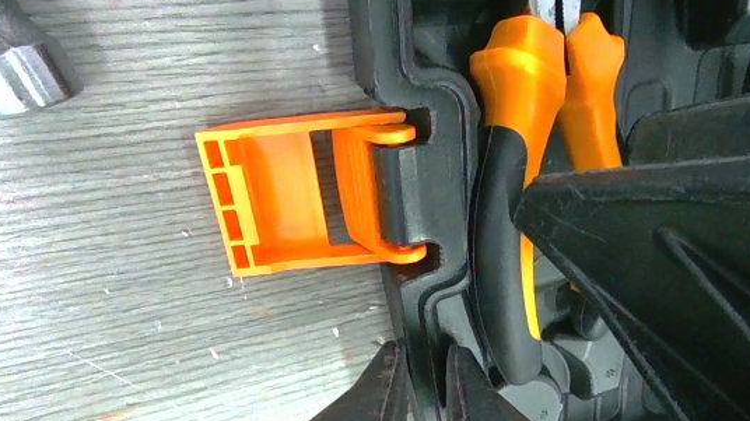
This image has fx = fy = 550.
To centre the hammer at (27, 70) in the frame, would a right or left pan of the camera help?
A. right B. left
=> B
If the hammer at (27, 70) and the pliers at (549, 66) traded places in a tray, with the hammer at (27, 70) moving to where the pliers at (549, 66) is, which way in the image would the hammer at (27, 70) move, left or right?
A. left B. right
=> B
